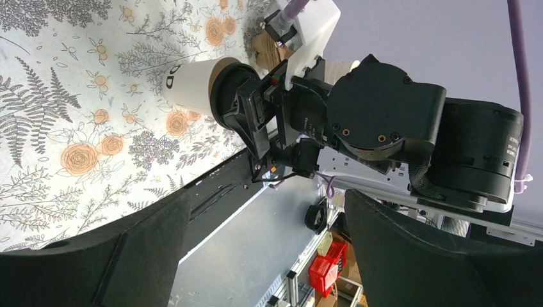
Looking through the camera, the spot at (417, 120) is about 15.9 cm away.
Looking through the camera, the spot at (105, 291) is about 7.1 cm away.
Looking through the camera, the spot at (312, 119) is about 25.9 cm away.
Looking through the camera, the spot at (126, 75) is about 36.1 cm away.
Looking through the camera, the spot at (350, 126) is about 17.3 cm away.
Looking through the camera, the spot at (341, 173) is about 58.3 cm away.
